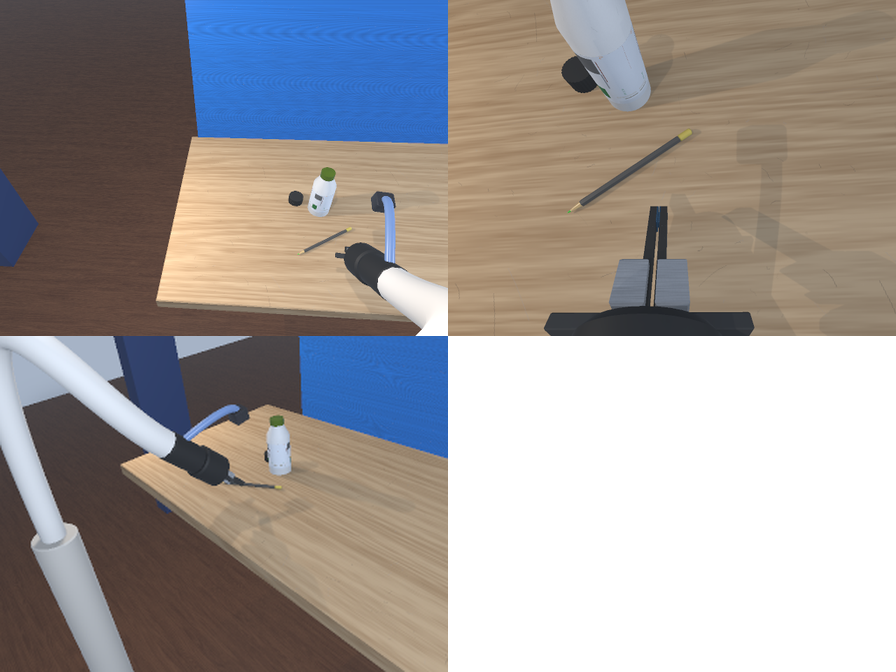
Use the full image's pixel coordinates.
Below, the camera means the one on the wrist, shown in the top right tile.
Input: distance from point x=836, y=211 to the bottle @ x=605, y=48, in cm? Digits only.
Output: 22.9
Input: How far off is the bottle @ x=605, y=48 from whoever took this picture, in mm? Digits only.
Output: 123
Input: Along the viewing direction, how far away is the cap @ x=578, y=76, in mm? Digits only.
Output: 193
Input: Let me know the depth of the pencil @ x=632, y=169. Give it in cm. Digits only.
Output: 17.7
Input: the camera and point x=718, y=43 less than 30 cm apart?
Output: yes
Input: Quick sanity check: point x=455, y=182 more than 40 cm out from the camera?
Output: no
